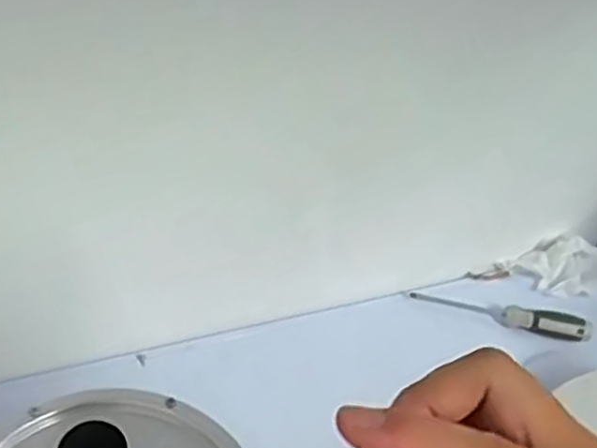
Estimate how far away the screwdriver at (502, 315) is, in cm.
79.3
